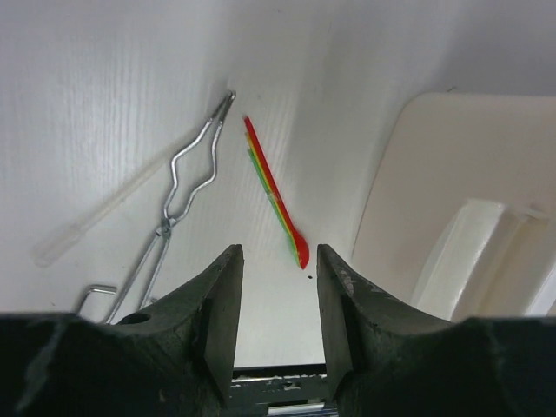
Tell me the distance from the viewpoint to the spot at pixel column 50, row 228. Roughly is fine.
approximately 25 centimetres
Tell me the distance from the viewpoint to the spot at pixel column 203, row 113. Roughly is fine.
approximately 24 centimetres
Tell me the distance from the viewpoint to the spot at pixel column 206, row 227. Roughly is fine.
approximately 28 centimetres
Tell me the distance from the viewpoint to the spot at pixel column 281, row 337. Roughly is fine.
approximately 35 centimetres
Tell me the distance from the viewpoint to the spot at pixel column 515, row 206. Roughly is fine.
approximately 16 centimetres
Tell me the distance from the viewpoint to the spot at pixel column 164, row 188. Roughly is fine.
approximately 26 centimetres
